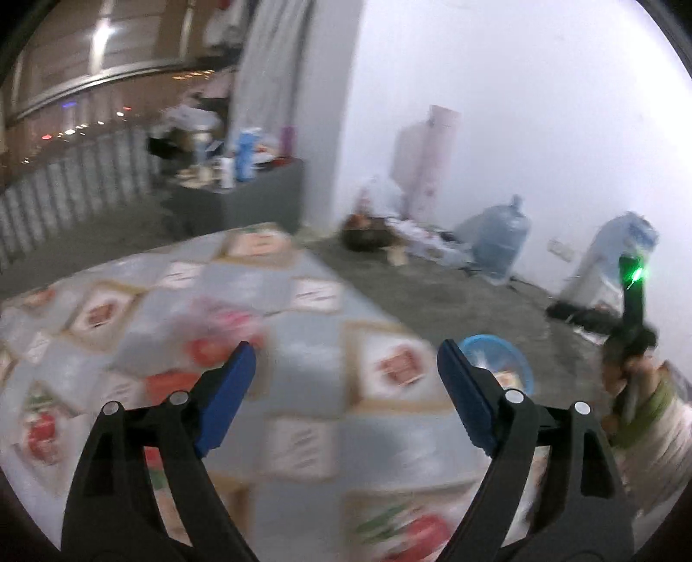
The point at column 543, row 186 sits 1.12 m from the camera.
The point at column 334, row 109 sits 1.08 m from the camera.
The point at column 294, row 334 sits 0.30 m from the camera.
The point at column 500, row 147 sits 1.17 m from the camera.
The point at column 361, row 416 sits 0.23 m from the camera.
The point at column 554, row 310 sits 0.29 m from the camera.
